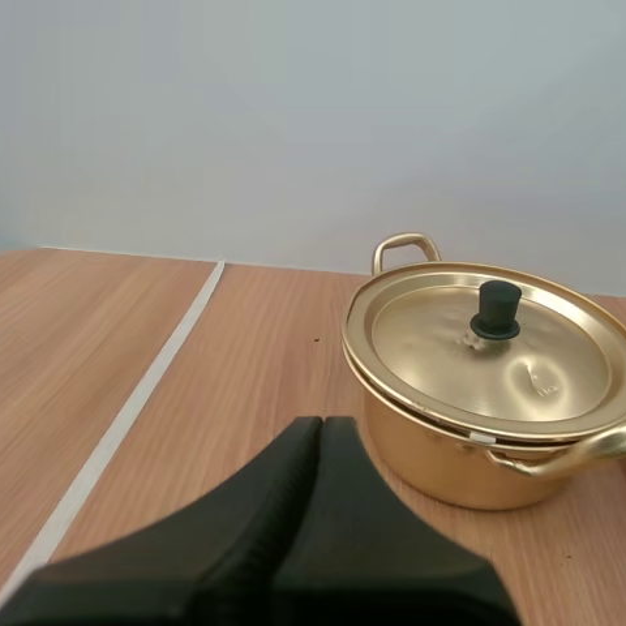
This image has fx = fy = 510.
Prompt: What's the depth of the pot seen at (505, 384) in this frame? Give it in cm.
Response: 24.9 cm

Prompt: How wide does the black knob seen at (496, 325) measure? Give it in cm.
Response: 2.0 cm

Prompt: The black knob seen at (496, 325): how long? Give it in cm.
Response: 3.2 cm

